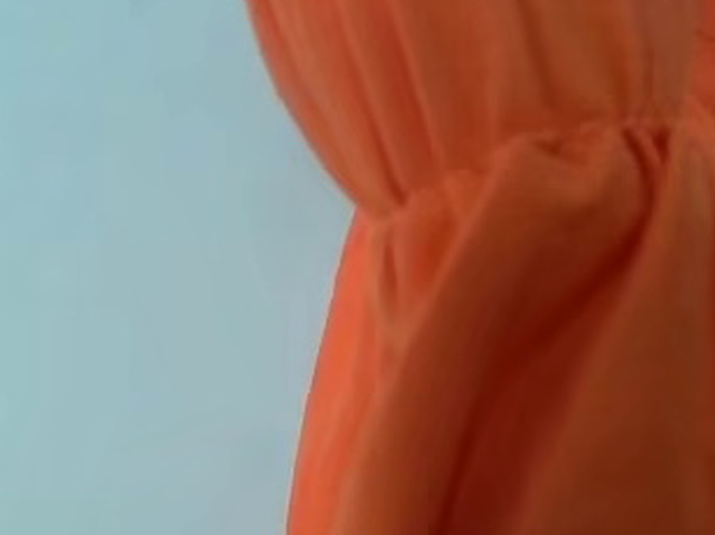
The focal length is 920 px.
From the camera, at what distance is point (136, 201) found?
1.028ft

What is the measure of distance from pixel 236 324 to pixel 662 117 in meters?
0.21

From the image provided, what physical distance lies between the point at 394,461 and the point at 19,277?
10.16 inches

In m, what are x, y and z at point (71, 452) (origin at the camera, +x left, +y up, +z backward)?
(0.085, -0.056, -0.278)

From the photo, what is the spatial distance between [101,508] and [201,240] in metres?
0.09

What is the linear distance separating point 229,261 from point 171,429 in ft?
0.18

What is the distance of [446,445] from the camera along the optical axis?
0.09 meters

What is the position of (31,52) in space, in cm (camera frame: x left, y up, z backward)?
(12.0, 7.9, -36.1)

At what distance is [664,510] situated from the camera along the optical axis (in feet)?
0.26

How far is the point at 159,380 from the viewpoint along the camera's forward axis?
0.28 m

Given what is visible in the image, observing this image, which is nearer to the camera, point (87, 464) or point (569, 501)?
point (569, 501)

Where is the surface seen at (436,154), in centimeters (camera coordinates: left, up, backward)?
(-0.7, 1.0, -8.2)

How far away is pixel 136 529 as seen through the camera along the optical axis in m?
0.26

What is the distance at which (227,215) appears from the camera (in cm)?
29.6

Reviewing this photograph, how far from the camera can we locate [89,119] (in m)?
0.34

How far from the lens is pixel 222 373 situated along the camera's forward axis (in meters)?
0.27

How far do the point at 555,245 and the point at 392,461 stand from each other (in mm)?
25

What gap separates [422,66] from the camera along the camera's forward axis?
0.08 meters
